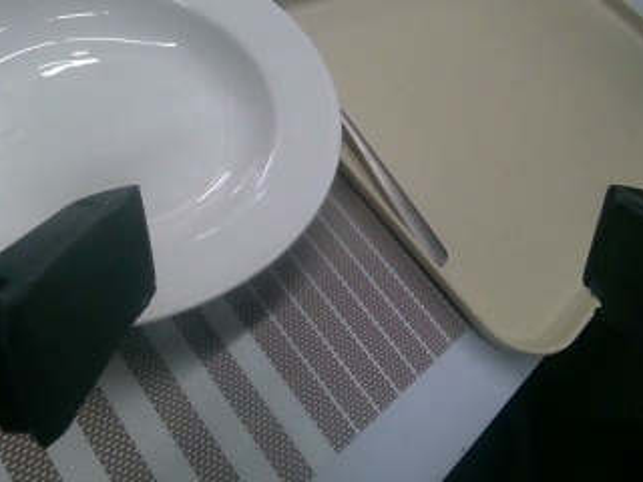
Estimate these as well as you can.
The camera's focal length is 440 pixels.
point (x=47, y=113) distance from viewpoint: 205 mm
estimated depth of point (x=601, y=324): 231 mm
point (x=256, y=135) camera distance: 217 mm
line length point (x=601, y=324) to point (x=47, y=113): 300 mm
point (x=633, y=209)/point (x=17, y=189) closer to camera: point (x=633, y=209)
